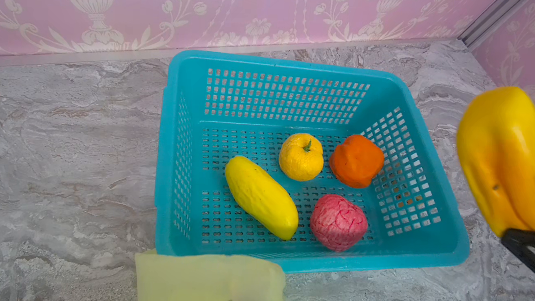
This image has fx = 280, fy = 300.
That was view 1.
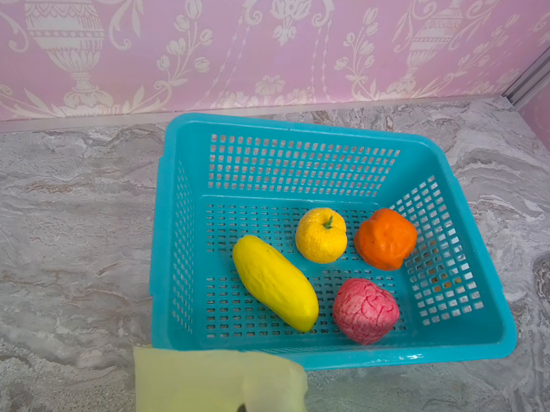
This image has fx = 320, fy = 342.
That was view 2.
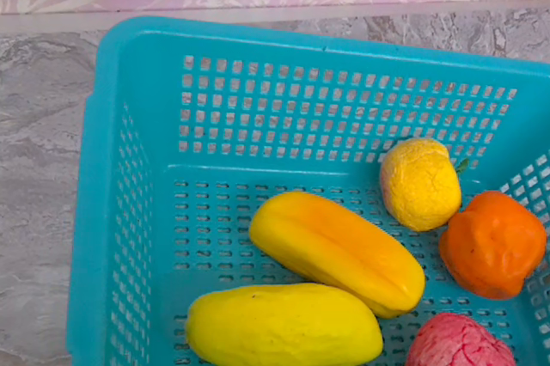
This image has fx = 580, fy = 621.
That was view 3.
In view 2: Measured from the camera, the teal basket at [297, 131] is 0.387m away.
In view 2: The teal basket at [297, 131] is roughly 0.361m across.
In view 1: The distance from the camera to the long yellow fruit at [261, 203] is 0.349m.
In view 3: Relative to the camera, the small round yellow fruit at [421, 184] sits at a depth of 0.420m.
